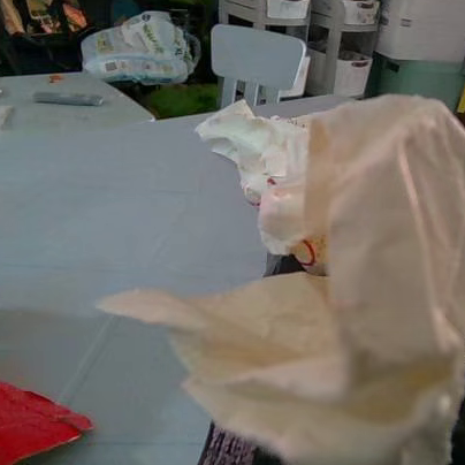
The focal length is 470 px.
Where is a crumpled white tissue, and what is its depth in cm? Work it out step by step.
Location: (356, 277)
Opposite edges: (261, 445), (327, 111)
Apparent size = sqrt((327 - 261)**2 + (445 - 111)**2) = 340 px
True size ~ 5.2 cm
Depth = focal length * true size / apparent size = 470 * 5.2 / 340 = 7.2 cm
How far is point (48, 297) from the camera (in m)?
0.25
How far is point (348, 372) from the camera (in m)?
0.07
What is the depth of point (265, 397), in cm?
6.7
